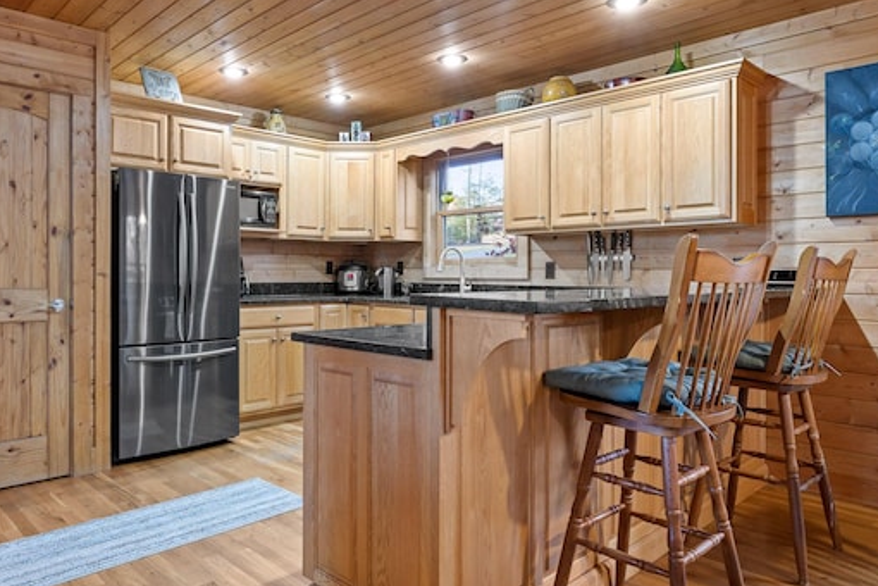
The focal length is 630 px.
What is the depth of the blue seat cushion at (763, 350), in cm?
237.0
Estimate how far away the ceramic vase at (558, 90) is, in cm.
395.5
